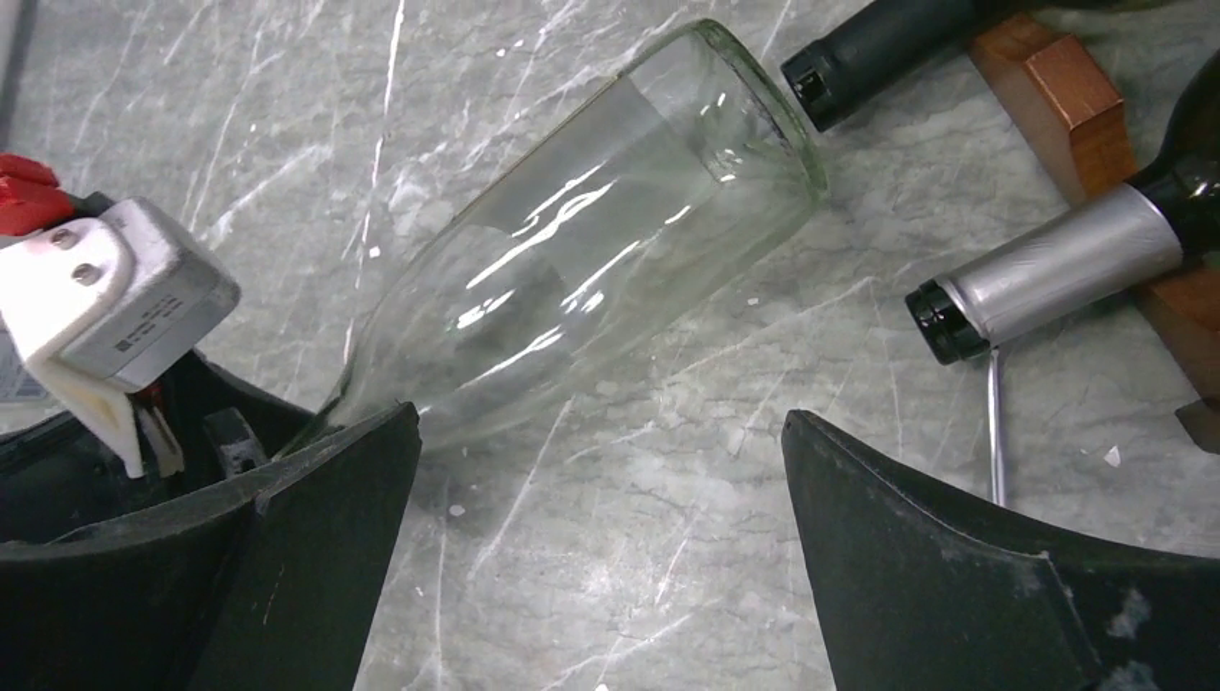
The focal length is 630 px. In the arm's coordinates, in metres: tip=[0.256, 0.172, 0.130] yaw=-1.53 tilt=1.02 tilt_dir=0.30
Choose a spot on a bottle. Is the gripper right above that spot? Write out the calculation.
Bottle: at (1145, 229)
Going straight down, the gripper lands at: (721, 413)
Gap right in the image ≈ 0.132 m
Gap up in the image ≈ 0.053 m
Image right, in the arm's axes = (cos(yaw), sin(yaw)) = (cos(-1.53), sin(-1.53)) = (0.041, -0.999)
Image up, in the arm's axes = (-sin(yaw), cos(yaw)) = (0.999, 0.041)
Move = gap right × image right + gap up × image up = 0.132 × (0.041, -0.999) + 0.053 × (0.999, 0.041) = (0.058, -0.130) m
Goal = tip + move = (0.256, 0.172) + (0.058, -0.130) = (0.314, 0.042) m
Length of the move = √(0.058² + (-0.130)²) = 0.142 m
Lined up (within 0.02 m)? 0.142 ≥ 0.02, so no
